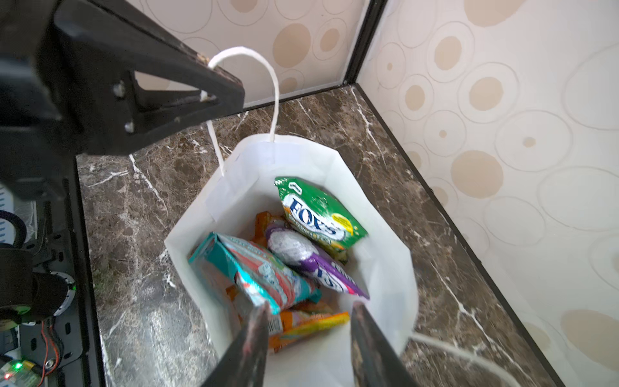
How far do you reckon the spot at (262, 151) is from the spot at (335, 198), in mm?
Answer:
approximately 105 mm
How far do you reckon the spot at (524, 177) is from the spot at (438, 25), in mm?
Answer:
approximately 331 mm
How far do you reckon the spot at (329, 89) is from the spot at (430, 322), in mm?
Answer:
approximately 605 mm
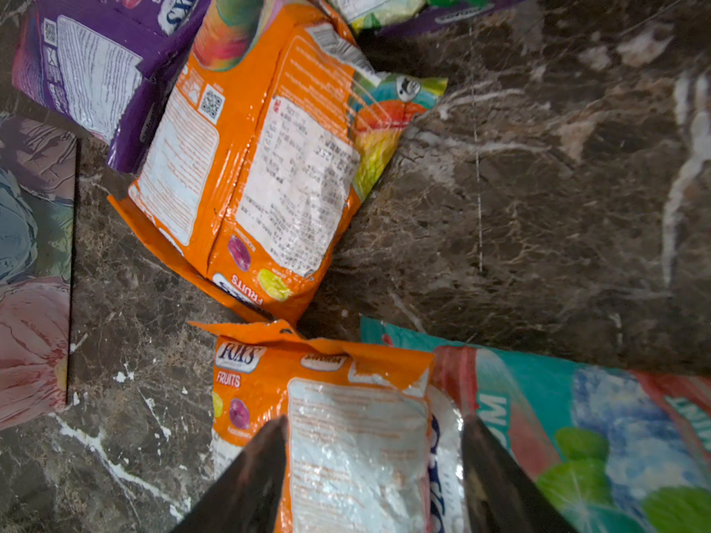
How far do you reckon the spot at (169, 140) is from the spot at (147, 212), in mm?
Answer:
approximately 44 mm
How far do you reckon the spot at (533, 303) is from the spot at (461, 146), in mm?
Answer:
approximately 71 mm
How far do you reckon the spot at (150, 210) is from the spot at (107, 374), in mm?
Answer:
approximately 148 mm
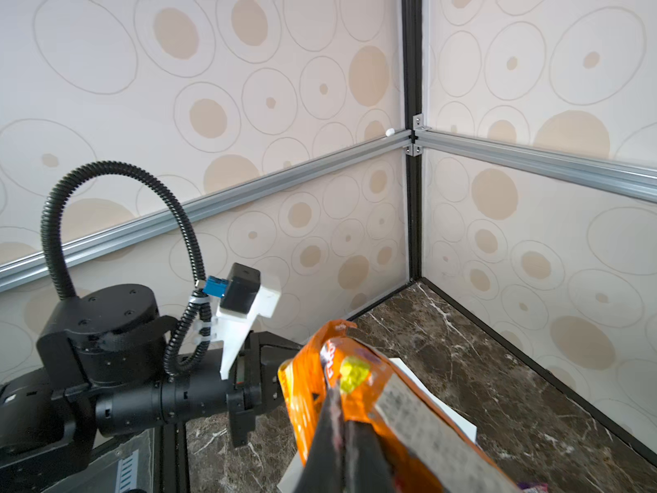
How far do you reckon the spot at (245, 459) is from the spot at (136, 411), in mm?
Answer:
approximately 418 mm
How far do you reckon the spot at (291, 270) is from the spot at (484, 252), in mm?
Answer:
approximately 469 mm
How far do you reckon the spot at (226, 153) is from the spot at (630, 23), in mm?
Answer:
approximately 597 mm
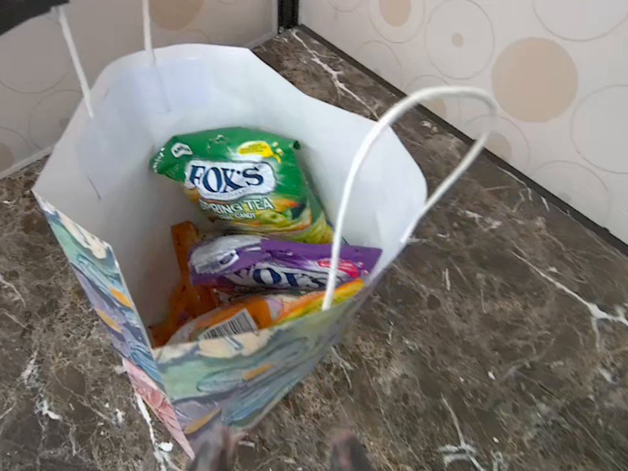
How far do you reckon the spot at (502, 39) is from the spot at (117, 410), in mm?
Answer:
approximately 602 mm
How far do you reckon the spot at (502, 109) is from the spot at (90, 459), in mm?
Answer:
approximately 627 mm
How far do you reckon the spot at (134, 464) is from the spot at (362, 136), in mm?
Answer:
approximately 338 mm
